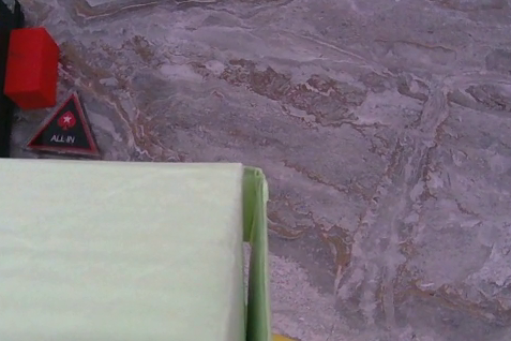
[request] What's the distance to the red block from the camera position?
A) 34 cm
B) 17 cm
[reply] A
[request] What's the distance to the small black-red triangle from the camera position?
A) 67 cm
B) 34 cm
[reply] B
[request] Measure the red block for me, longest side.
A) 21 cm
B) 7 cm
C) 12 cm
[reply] B
